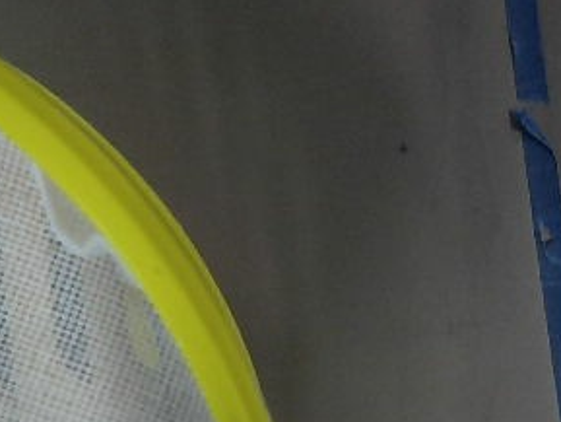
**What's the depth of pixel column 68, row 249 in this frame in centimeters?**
15.7

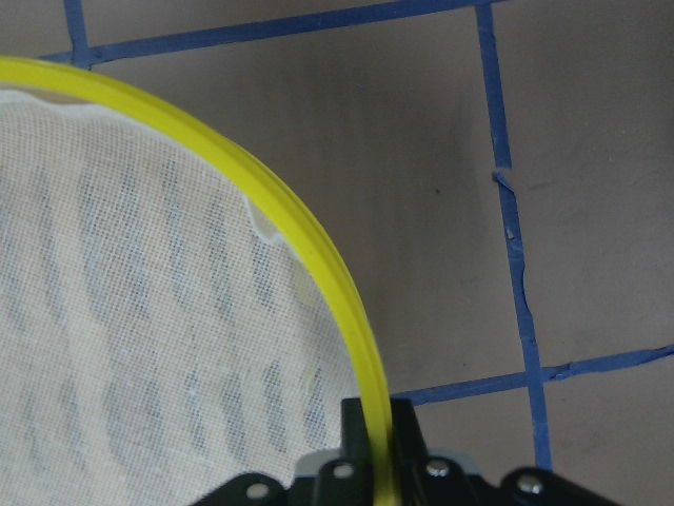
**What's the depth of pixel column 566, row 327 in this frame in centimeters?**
31.1

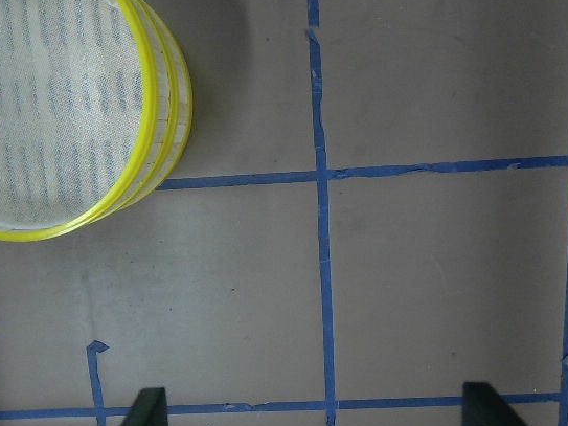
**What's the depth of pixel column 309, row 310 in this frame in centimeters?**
48.7

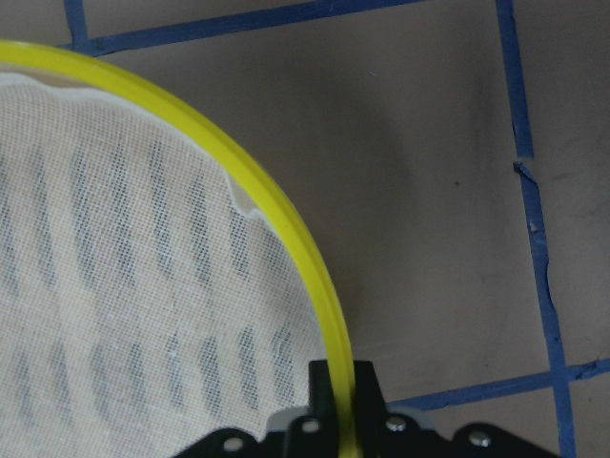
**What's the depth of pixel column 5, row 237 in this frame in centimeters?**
16.7

